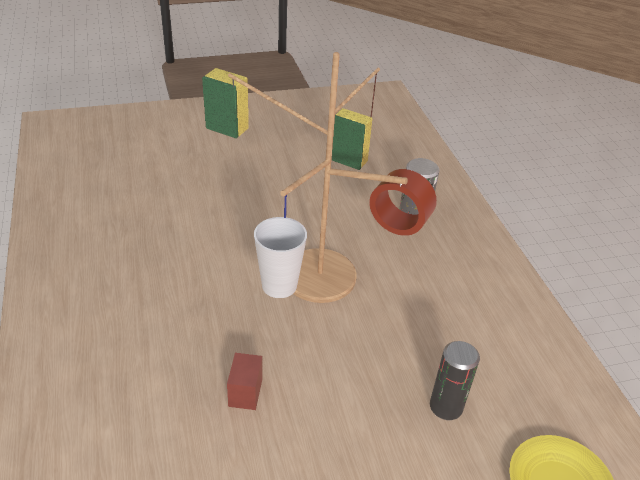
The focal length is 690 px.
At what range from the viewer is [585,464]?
3.302ft

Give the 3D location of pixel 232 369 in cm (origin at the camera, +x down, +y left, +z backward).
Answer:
(19.7, 13.3, -104.3)

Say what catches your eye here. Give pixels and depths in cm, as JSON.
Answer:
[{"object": "sponge", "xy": [225, 103], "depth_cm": 114.7}]

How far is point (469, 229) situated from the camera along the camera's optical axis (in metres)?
1.42

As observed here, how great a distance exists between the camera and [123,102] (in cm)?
292.9

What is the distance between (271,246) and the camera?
3.469 feet

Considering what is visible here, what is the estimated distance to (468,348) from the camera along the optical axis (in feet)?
3.28

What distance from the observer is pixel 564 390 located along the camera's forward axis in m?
1.12

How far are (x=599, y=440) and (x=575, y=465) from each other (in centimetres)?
7.2

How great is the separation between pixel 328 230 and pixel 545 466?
60.6 centimetres

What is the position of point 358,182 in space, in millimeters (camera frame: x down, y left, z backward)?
(-127, -85, -1517)

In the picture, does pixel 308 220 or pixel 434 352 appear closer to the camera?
pixel 434 352

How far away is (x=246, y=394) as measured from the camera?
103.5cm

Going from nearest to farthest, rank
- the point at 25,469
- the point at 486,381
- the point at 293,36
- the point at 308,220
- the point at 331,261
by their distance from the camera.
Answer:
1. the point at 25,469
2. the point at 486,381
3. the point at 331,261
4. the point at 308,220
5. the point at 293,36

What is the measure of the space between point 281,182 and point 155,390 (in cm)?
58.5

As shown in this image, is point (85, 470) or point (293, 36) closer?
point (85, 470)

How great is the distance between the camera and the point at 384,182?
3.579 ft

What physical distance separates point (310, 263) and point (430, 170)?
0.998 ft
